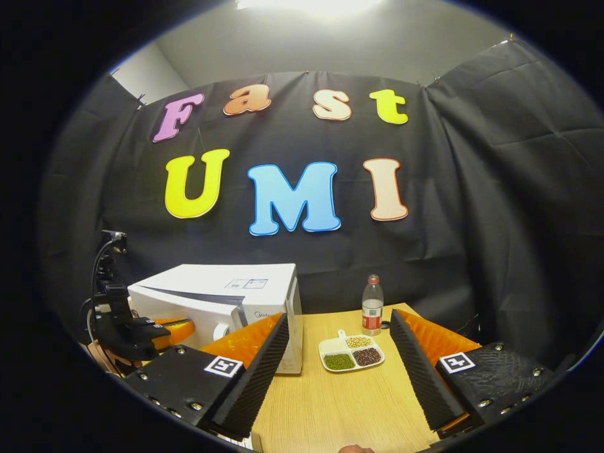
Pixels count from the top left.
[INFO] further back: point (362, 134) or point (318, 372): point (362, 134)
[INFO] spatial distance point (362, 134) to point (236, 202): 60.5 cm
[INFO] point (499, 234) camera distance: 46.3 cm
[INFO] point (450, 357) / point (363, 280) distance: 70.7 cm
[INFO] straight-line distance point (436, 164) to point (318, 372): 97.9 cm
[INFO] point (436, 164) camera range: 71.3 cm
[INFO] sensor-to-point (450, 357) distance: 5.3 cm
